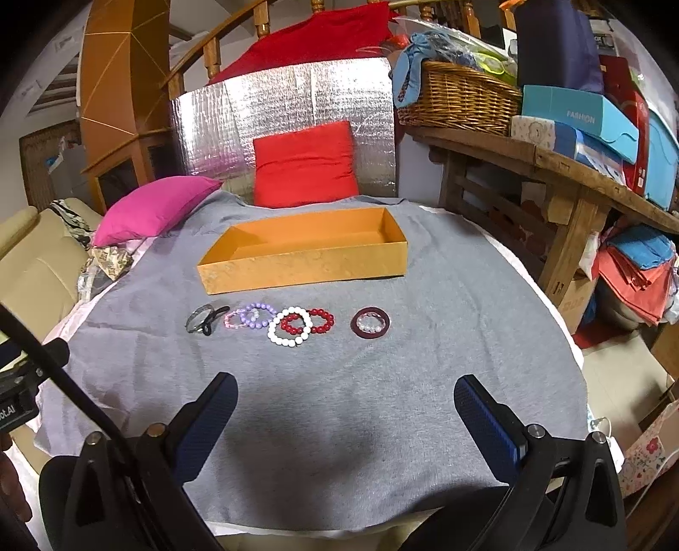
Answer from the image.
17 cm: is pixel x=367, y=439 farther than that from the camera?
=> Yes
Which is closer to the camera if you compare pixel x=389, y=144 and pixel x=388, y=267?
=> Pixel x=388, y=267
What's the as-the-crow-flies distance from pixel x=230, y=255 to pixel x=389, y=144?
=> 83.2 cm
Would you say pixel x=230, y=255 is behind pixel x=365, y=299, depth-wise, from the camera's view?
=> Yes
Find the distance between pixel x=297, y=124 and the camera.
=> 91.4 cm
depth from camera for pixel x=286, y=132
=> 93.0 cm
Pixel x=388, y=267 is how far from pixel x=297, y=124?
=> 88.8 cm
